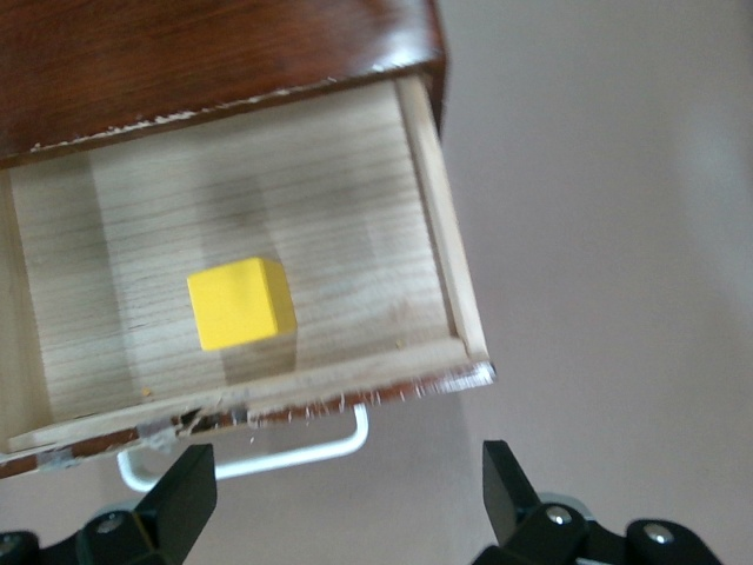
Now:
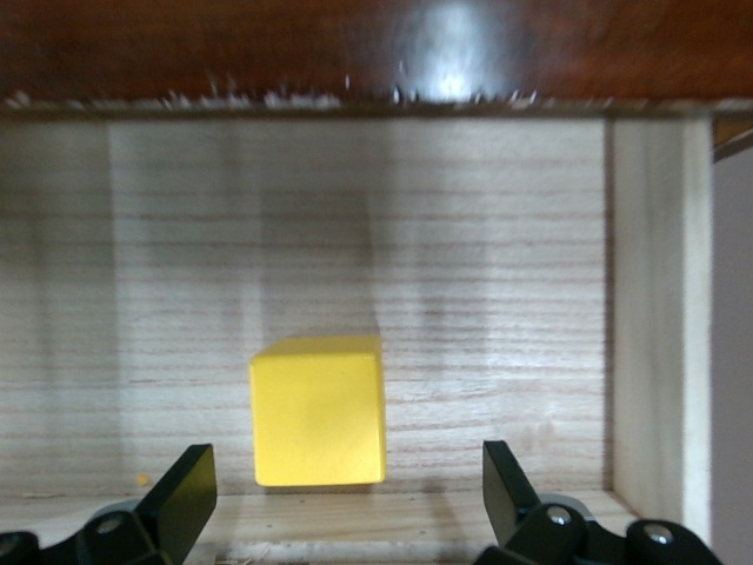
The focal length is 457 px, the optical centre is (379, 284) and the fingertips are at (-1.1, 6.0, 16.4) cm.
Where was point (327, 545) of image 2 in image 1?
[257, 389]
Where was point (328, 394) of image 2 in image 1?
[235, 286]
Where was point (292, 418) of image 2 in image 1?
[216, 304]
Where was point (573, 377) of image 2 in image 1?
[413, 265]
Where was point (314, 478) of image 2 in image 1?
[234, 339]
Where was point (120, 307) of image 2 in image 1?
[116, 281]
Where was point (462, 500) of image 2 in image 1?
[354, 359]
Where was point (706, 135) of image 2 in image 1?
[420, 85]
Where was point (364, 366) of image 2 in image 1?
[254, 265]
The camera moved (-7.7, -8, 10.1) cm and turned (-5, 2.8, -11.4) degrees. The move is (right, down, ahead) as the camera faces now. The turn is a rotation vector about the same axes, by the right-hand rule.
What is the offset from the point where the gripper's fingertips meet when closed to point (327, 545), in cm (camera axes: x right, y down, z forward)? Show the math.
Same point in image 1: (257, 389)
Lens distortion: small
Without the rotation = (257, 389) rotated by (5, -2.8, 11.4) degrees = (220, 321)
Shift in y = 321 - 545 = -224 px
Pixels from centre = 321 - 284 = 37 px
Depth = (focal length × move down - pixels from centre × move ahead) / shift = (457 × (-8) - 37 × 10.1) / (-224) = (-3656 - 373.7) / (-224) = -4029.7 / (-224) = 18.0 cm
Right of the camera = (x - centre x) × depth / focal length = (327 - 379) × 18.0 / 457 = -2.0 cm
Down from the camera = (y - centre y) × depth / focal length = (545 - 284) × 18.0 / 457 = 10.3 cm
From the fingertips = (right, down, depth) - fingertips = (-2.0, 10.3, 18.0) - (-1.1, 6.0, 16.4) = (-0.9, 4.3, 1.6) cm
Between the fingers? no
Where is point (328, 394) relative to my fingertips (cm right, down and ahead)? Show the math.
Same point in image 1: (235, 286)
Lens distortion: small
Without the rotation = (235, 286) rotated by (5, -2.8, 11.4) degrees = (216, 215)
Shift in y = 215 - 394 = -179 px
Pixels from centre = 215 - 284 = -69 px
Depth = (focal length × move down - pixels from centre × move ahead) / shift = (457 × (-8) - (-69) × 10.1) / (-179) = (-3656 - (-696.9)) / (-179) = -2959.1 / (-179) = 16.5 cm
Right of the camera = (x - centre x) × depth / focal length = (328 - 379) × 16.5 / 457 = -1.8 cm
Down from the camera = (y - centre y) × depth / focal length = (394 - 284) × 16.5 / 457 = 4.0 cm
From the fingertips = (right, down, depth) - fingertips = (-1.8, 4.0, 16.5) - (-1.1, 6.0, 16.4) = (-0.7, -2.0, 0.1) cm
Between the fingers? no
